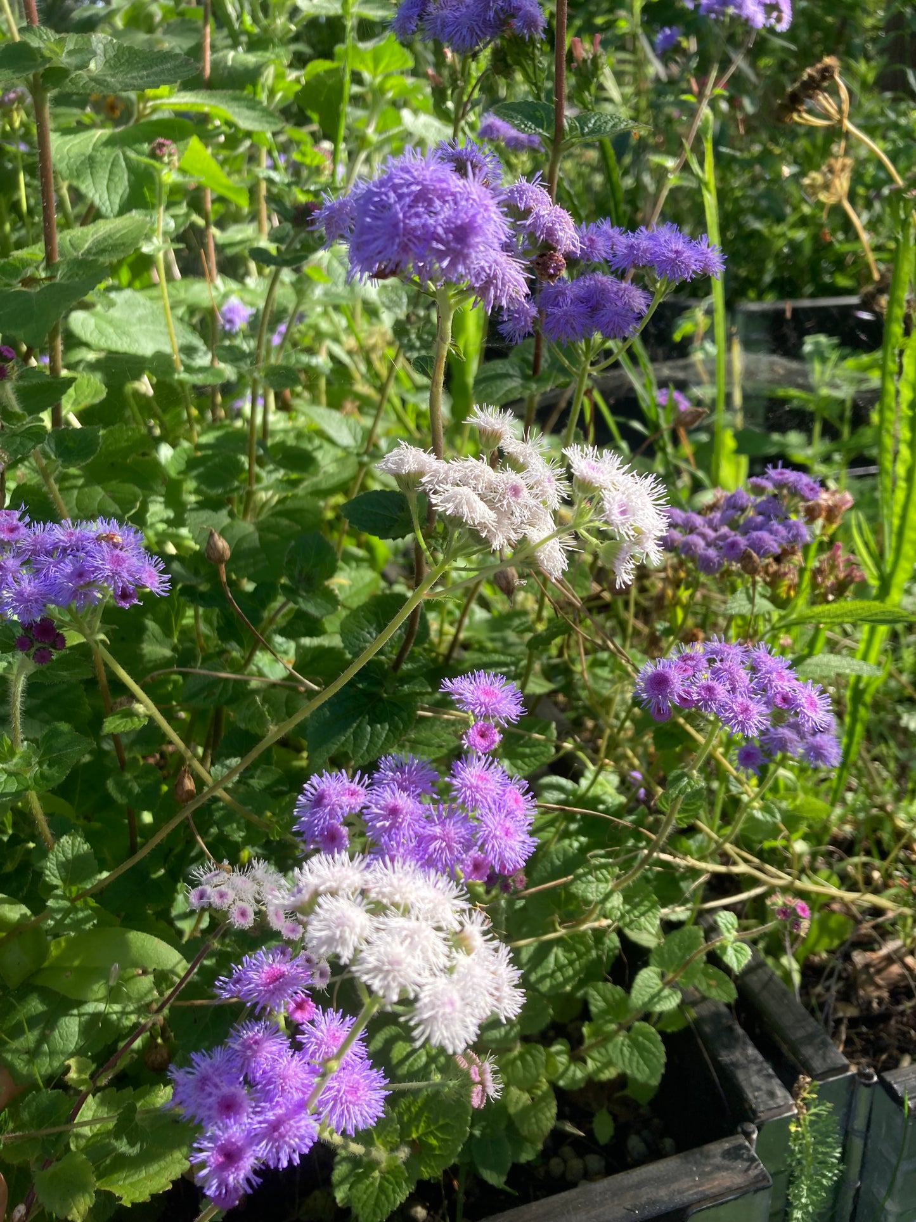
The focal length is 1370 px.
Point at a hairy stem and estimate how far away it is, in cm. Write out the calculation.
Pixel: (267, 737)
Opposite edges: (77, 898), (447, 565)
Size in pixels = √((447 − 77)² + (898 − 565)²) = 498 px
Physical size ≈ 8.8 cm
Distance from the camera = focal length × physical size ÷ size in pixels = 1370 × 8.8 ÷ 498 = 24.2 cm
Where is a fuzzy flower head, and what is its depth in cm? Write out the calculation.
Pixel: (430, 225)
Opposite edges: (330, 200), (508, 242)
Size in pixels = √((508 − 330)² + (242 − 200)²) = 183 px
Physical size ≈ 3.0 cm
Distance from the camera = focal length × physical size ÷ size in pixels = 1370 × 3.0 ÷ 183 = 22.5 cm
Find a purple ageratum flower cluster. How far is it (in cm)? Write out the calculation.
Pixel: (432, 805)
Opposite edges: (304, 839), (516, 776)
Size in pixels = √((516 − 304)² + (839 − 776)²) = 221 px
Physical size ≈ 3.9 cm
Distance from the camera = focal length × physical size ÷ size in pixels = 1370 × 3.9 ÷ 221 = 24.2 cm
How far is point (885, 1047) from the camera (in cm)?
35.0
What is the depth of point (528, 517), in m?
0.236
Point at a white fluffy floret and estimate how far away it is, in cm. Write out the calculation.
Pixel: (337, 928)
Opposite edges: (312, 954), (363, 900)
Size in pixels = √((363 − 312)² + (954 − 900)²) = 74 px
Physical size ≈ 1.1 cm
Distance from the camera = focal length × physical size ÷ size in pixels = 1370 × 1.1 ÷ 74 = 20.4 cm
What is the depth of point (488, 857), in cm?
23.7
